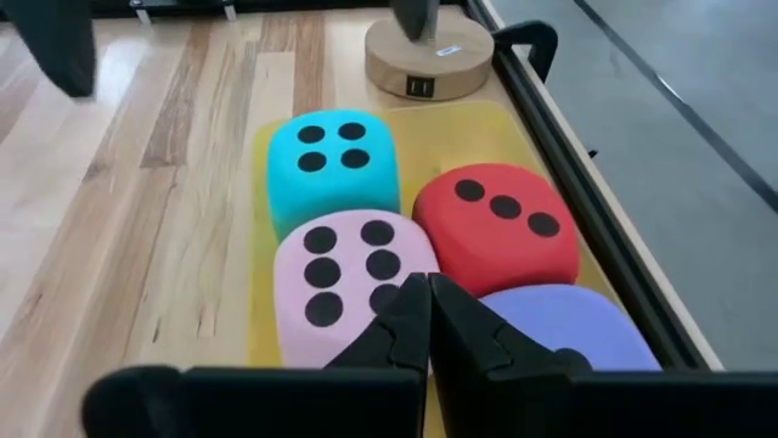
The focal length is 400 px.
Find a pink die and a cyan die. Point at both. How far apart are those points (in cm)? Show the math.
Pink die: pixel (353, 253), depth ≈ 19.7 cm
Cyan die: pixel (331, 151), depth ≈ 24.0 cm
Gap in the image plane ≈ 6.1 cm
Depth gap = 24.0 − 19.7 = 4.3 cm
Straight-line distance = √(gap in the image plane² + depth gap²) = √(6.1² + 4.3²) = 7.5 cm
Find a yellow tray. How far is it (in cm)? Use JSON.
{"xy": [452, 135], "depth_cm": 37.4}
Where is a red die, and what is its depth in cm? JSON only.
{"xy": [490, 211], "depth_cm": 21.4}
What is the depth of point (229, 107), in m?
0.398
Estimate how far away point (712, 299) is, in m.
1.219
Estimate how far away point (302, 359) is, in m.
0.170
